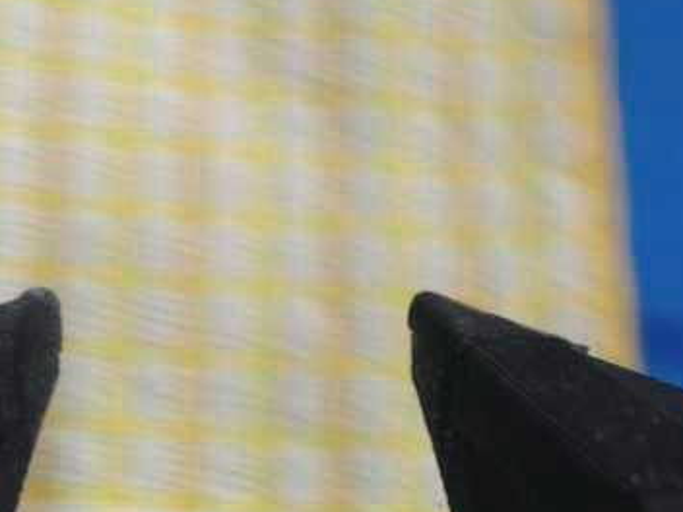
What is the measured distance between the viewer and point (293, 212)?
236 millimetres

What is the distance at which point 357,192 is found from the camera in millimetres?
241

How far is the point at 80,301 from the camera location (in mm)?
221

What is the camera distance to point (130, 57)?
0.236 m

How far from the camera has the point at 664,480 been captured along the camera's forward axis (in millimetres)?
98

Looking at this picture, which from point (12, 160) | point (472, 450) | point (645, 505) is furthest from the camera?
point (12, 160)

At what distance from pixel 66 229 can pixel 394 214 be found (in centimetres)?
6.3

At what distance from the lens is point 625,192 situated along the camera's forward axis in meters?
0.256

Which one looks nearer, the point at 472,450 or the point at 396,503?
the point at 472,450

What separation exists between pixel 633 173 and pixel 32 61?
12.2cm

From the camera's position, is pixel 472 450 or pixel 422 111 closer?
pixel 472 450

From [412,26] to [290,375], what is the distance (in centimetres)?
7.7

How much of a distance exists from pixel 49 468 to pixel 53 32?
0.273 feet

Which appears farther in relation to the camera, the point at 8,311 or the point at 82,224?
the point at 82,224

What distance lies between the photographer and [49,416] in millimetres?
214

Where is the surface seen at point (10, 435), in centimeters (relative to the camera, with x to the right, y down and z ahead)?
(-3.9, 2.1, 14.1)

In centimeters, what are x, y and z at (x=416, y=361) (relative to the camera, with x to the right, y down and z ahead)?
(1.0, 1.4, 16.4)

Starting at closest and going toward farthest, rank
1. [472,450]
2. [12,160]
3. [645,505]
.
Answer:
[645,505] → [472,450] → [12,160]

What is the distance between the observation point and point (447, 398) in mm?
148

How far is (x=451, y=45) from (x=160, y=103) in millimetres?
61

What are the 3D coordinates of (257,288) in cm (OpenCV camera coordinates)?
(-1.6, 0.6, 23.0)

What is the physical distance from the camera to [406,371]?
233 millimetres

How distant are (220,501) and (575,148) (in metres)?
0.102
